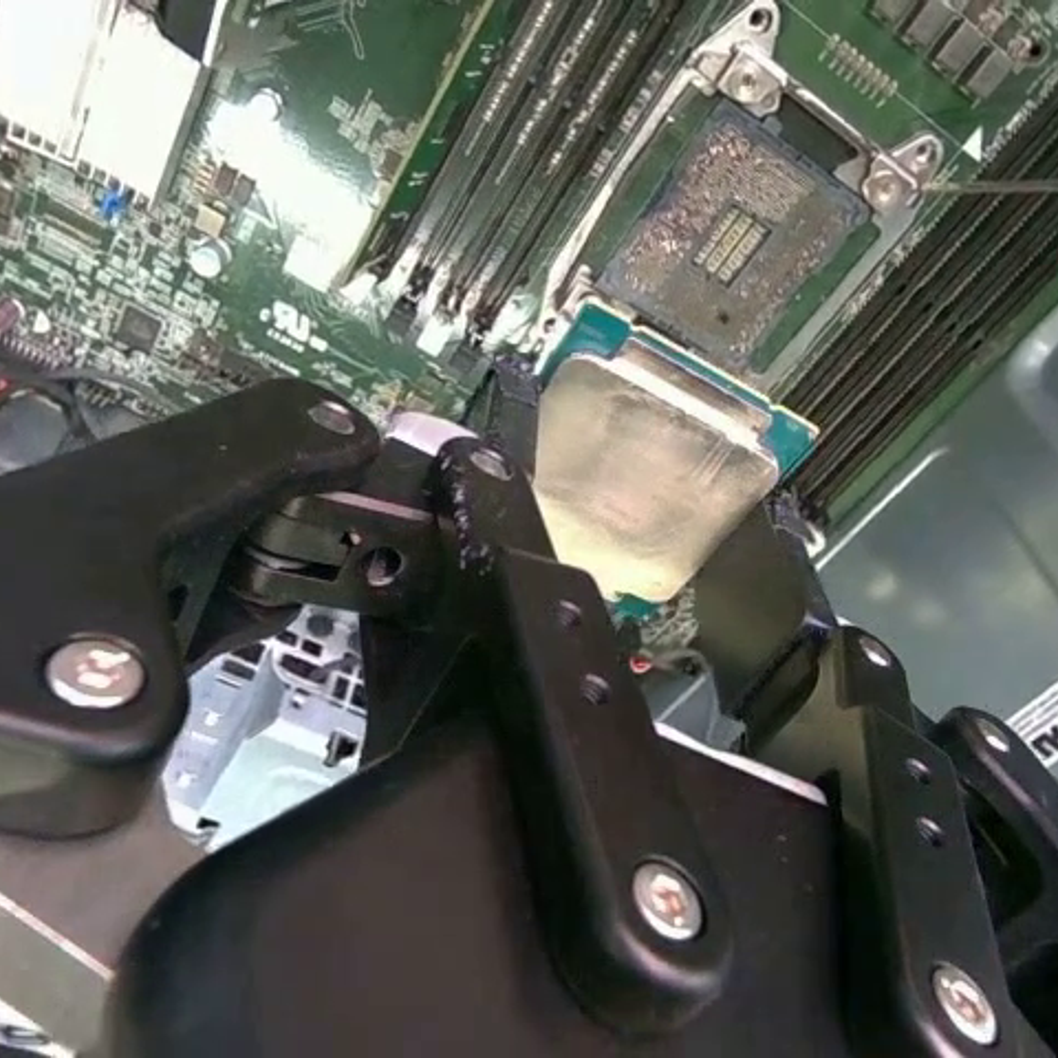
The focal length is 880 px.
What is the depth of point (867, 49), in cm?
21.3
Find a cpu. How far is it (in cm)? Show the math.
Location: (646, 452)
Opposite edges: (539, 406), (735, 526)
Apparent size = sqrt((735 - 539)^2 + (526 - 406)^2) = 230 px
Physical size ≈ 4.0 cm
Depth = focal length * physical size / apparent size = 880 * 4.0 / 230 = 15.3 cm
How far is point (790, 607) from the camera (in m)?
0.130
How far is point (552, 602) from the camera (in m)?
0.087
